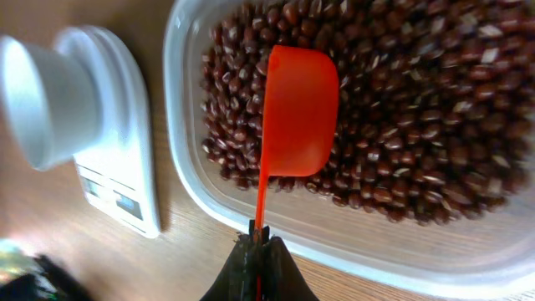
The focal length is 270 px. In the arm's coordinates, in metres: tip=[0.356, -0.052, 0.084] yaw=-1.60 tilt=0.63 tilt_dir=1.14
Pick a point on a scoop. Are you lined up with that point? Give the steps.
Scoop: at (302, 84)
Going straight down, the gripper lands at: (323, 203)
Error right in the image ≈ 0.001 m
Error up in the image ≈ 0.057 m
Image right, in the arm's axes = (cos(yaw), sin(yaw)) = (cos(-1.60), sin(-1.60)) = (-0.029, -1.000)
Image up, in the arm's axes = (-sin(yaw), cos(yaw)) = (1.000, -0.029)
Move = error right * image right + error up * image up = 0.001 * (-0.029, -1.000) + 0.057 * (1.000, -0.029) = (0.057, -0.003) m
Goal = tip + move = (0.356, -0.052) + (0.057, -0.003) = (0.413, -0.055) m
Distance to move = sqrt(0.057^2 + (-0.003)^2) = 0.057 m
Lined up (within 0.02 m)? 0.057 >= 0.02, so no
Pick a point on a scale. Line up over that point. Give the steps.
Scale: at (101, 136)
Going straight down, the gripper lands at: (323, 203)
Error right in the image ≈ -0.240 m
Error up in the image ≈ 0.012 m
Image right, in the arm's axes = (cos(yaw), sin(yaw)) = (cos(-1.60), sin(-1.60)) = (-0.029, -1.000)
Image up, in the arm's axes = (-sin(yaw), cos(yaw)) = (1.000, -0.029)
Move = error right * image right + error up * image up = -0.240 * (-0.029, -1.000) + 0.012 * (1.000, -0.029) = (0.019, 0.240) m
Goal = tip + move = (0.356, -0.052) + (0.019, 0.240) = (0.375, 0.188) m
Distance to move = sqrt(0.019^2 + 0.240^2) = 0.241 m
Lined up before moving (within 0.02 m)? 0.241 >= 0.02, so no
